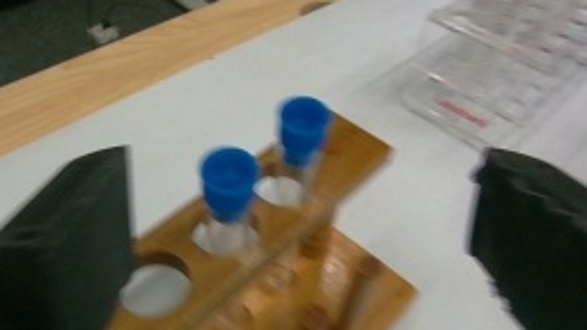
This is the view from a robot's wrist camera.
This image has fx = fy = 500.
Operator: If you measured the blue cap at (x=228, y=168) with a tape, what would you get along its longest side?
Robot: approx. 0.8 inches
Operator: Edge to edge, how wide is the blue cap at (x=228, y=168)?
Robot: approx. 0.5 inches
